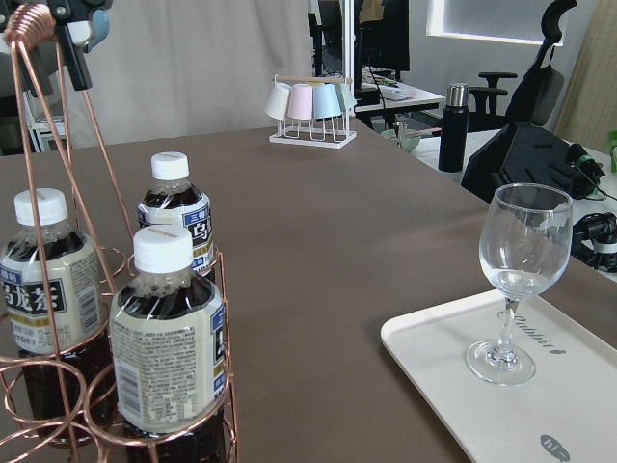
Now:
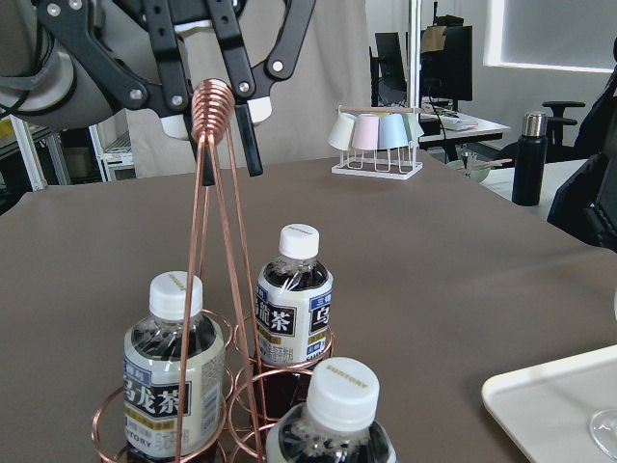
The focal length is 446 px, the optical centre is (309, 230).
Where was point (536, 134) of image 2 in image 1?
[459, 104]
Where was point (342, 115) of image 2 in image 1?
[278, 84]
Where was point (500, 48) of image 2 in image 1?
[442, 18]
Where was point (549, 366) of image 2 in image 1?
[440, 308]
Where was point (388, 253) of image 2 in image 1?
[316, 217]
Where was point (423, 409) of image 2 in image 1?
[331, 349]
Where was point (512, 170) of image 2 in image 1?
[439, 139]
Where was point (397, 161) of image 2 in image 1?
[332, 130]
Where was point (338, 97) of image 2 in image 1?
[279, 66]
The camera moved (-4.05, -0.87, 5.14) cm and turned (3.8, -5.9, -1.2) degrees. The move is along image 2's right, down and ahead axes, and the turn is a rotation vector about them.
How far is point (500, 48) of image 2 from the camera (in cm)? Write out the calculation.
Match in image 1: (442, 18)
Lens distortion: small
With the camera's turn undone = (442, 18) rotated by (-3.8, 5.9, 1.2) degrees = (493, 49)
Disparity in x = 493 − 500 = -7 px, too small to triangulate
Estimated depth ≈ 419.9 cm
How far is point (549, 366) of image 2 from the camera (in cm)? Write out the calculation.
Match in image 1: (440, 308)
Lens distortion: small
With the camera's turn undone = (440, 308) rotated by (-3.8, 5.9, 1.2) degrees = (492, 346)
Disparity in x = 492 − 549 = -57 px
Pixels from centre = 492 − 309 = 183 px
Depth = (focal length × move right − pixels from centre × move ahead) / disparity = (446 × (-4.05) − 183 × 5.14) / (-57) = (-1806.3 − 940.62) / (-57) = -2746.92 / (-57) = 48.2 cm
